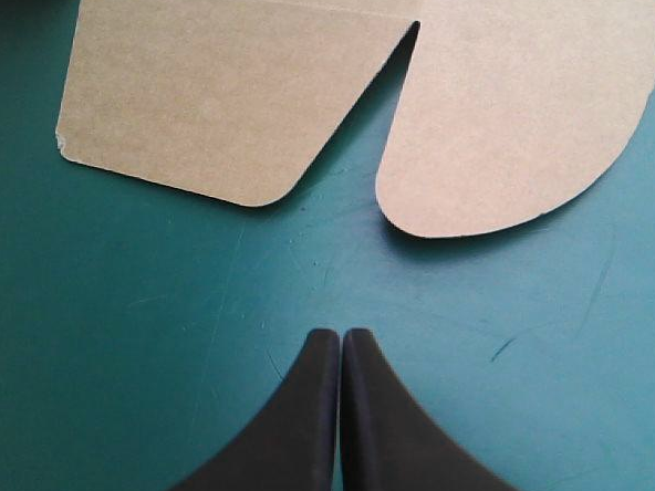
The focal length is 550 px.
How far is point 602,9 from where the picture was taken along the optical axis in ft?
0.720

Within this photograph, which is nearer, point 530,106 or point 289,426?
point 289,426

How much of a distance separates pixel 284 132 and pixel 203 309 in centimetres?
8.3

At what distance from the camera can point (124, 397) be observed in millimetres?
214

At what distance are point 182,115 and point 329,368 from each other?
18.2cm

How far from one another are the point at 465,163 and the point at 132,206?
0.142 m

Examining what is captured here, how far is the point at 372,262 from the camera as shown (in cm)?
21.4

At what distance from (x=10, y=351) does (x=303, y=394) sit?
7.27 inches

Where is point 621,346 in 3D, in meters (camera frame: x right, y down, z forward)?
(0.099, 0.034, 0.187)

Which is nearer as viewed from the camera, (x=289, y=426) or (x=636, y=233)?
(x=289, y=426)

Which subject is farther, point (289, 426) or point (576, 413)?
point (576, 413)

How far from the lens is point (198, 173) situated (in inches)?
9.33

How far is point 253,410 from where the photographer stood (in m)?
0.205

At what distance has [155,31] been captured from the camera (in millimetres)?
263

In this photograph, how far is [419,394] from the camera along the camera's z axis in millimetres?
194

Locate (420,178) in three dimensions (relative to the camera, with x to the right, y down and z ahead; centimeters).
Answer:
(3.6, -2.6, 21.1)

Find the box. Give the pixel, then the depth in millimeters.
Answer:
[511,107], 213 millimeters

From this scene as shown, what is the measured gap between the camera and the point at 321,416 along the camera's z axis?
0.084 metres
